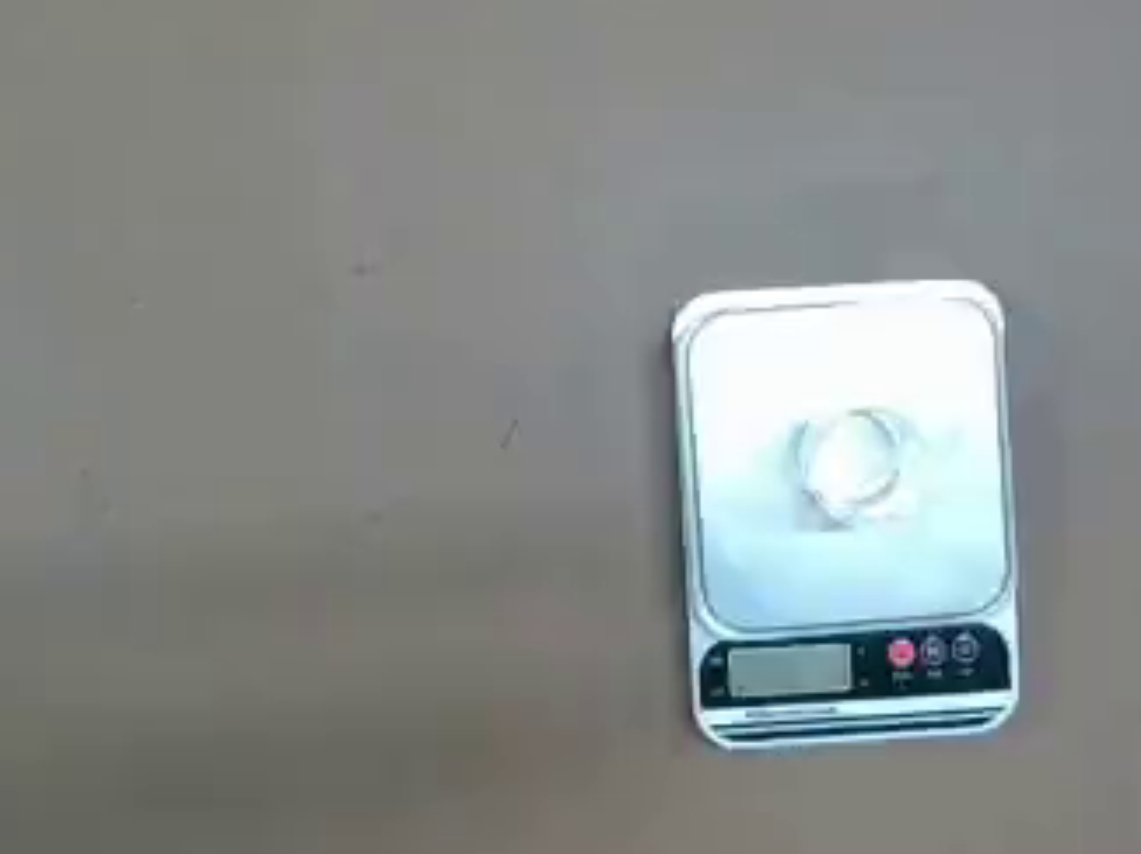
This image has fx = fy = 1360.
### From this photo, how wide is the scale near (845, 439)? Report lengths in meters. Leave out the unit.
0.142

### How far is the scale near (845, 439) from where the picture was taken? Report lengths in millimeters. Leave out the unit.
589

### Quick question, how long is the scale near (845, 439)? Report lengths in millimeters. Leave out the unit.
201

